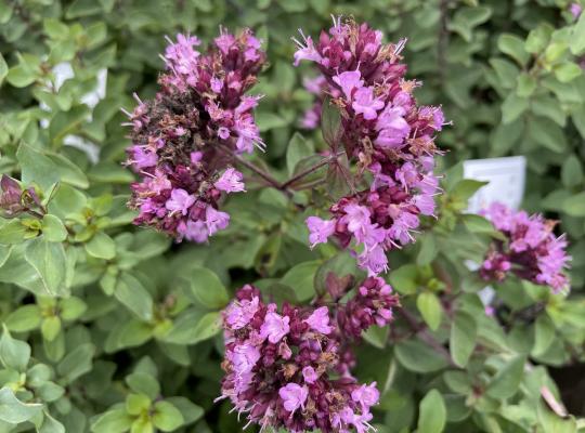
**How about the pink flower cluster at (375,143), does it exceed 2 cm across?
a. No b. Yes**
b

**Can you measure the green leaf at (49,169) to the pink flower cluster at (375,143)?
a. 11 cm b. 6 cm**
a

**Compute the real length of the pink flower cluster at (375,143).
a. 2 cm b. 1 cm c. 7 cm d. 4 cm**
c

**What distance separates the pink flower cluster at (375,143) from the camera?
a. 27 cm b. 14 cm**
a

